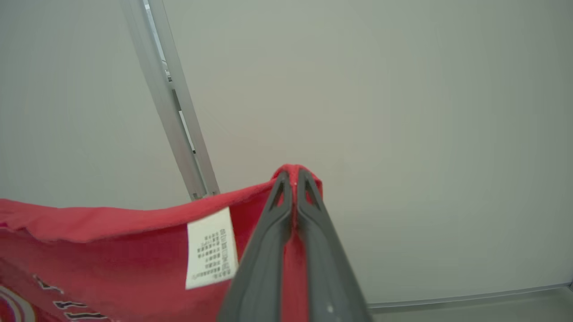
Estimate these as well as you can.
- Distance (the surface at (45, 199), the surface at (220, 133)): 54 centimeters
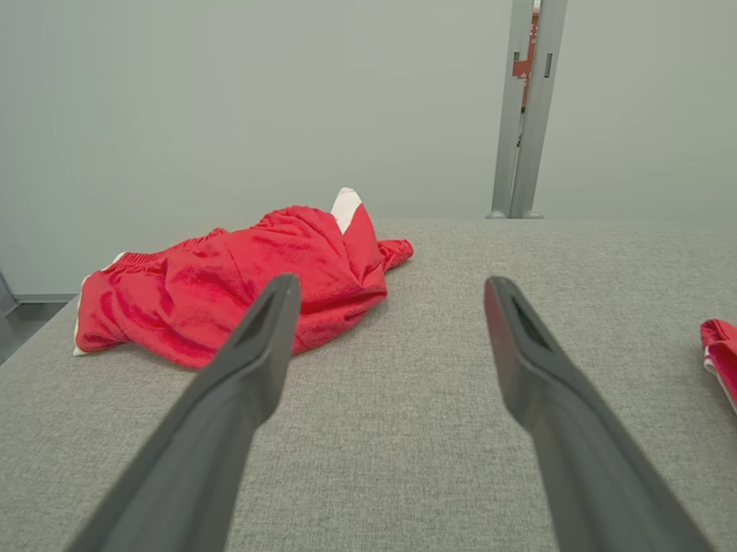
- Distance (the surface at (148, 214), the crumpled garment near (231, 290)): 61 centimeters
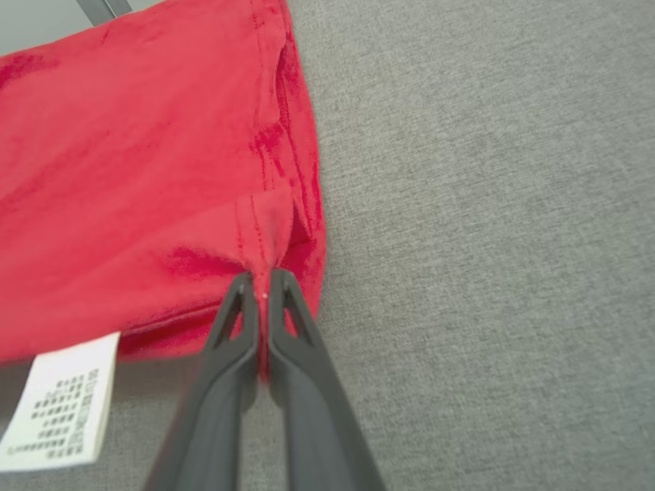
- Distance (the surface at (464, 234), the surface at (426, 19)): 13 centimeters
